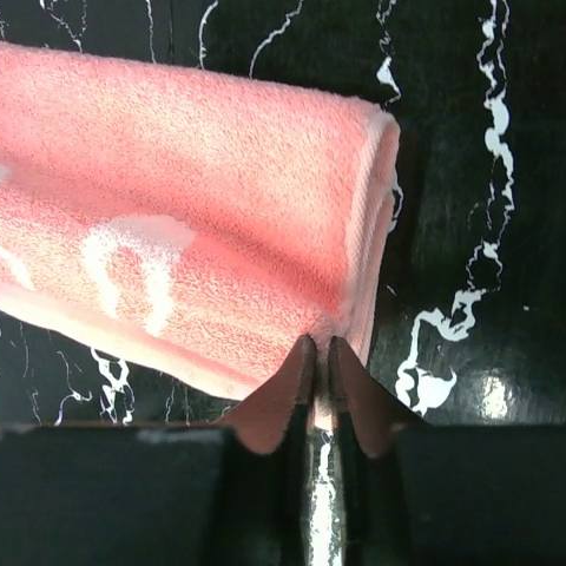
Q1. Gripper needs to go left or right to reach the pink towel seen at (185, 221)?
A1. Left.

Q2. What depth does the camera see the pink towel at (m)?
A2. About 0.170 meters.

